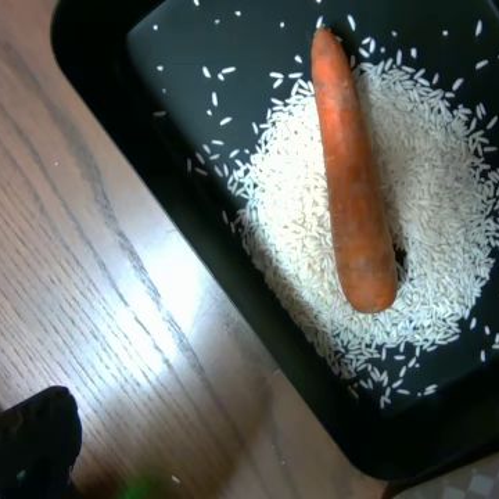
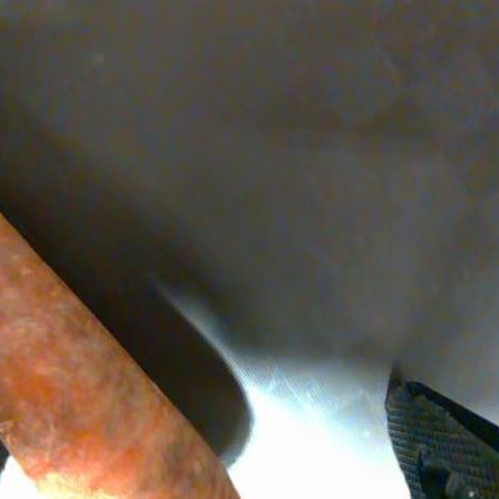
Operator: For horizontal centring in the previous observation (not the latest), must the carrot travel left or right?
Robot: left
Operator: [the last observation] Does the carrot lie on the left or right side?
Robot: left
